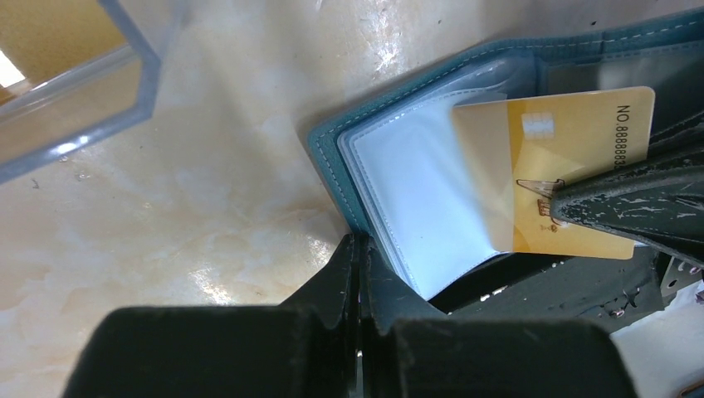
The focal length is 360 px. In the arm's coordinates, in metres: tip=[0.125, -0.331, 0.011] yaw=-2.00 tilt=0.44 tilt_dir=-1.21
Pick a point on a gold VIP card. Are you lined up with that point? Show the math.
Gold VIP card: at (539, 141)
Where the gripper would land: (356, 242)
Offset right in the picture ≈ 0.054 m
Offset up in the picture ≈ 0.050 m
Picture right, in the arm's axes = (cos(yaw), sin(yaw)) = (cos(-2.00), sin(-2.00)) = (-0.416, -0.909)
Picture up, in the arm's axes = (-sin(yaw), cos(yaw)) = (0.909, -0.416)
Move = offset right × picture right + offset up × picture up = 0.054 × (-0.416, -0.909) + 0.050 × (0.909, -0.416) = (0.023, -0.070) m
Target = tip + move = (0.125, -0.331) + (0.023, -0.070) = (0.148, -0.401) m
Distance to move = √(0.023² + (-0.070)²) = 0.074 m
Lined up (within 0.02 m)? 0.074 ≥ 0.02, so no
